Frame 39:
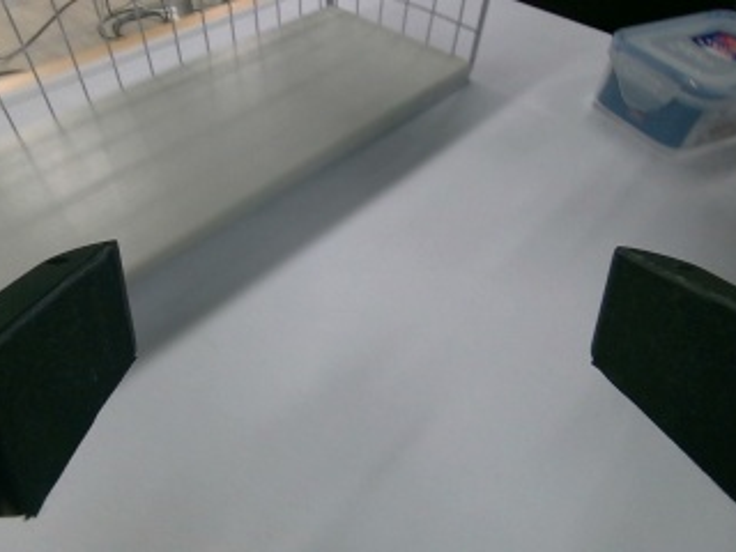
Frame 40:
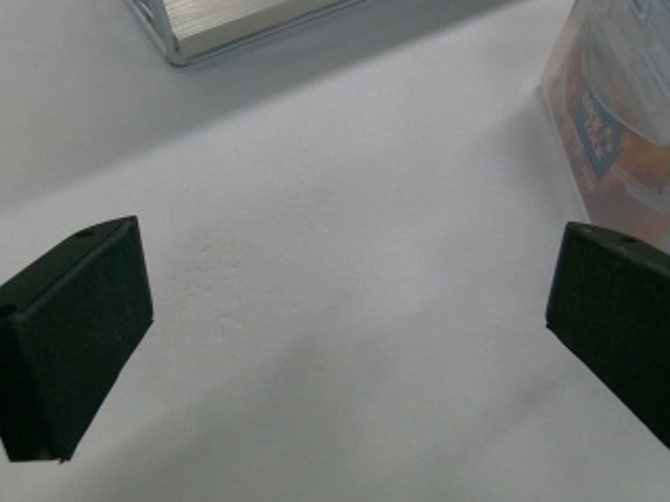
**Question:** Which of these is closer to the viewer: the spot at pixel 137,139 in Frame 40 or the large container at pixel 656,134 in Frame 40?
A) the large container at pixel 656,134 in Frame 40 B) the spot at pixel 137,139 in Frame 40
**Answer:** A

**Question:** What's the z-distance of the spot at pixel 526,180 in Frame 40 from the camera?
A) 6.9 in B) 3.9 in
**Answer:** A

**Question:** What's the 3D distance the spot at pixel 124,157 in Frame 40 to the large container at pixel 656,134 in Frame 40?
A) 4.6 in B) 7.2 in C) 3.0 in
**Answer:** B

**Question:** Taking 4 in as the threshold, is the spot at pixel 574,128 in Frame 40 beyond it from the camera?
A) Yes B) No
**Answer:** A

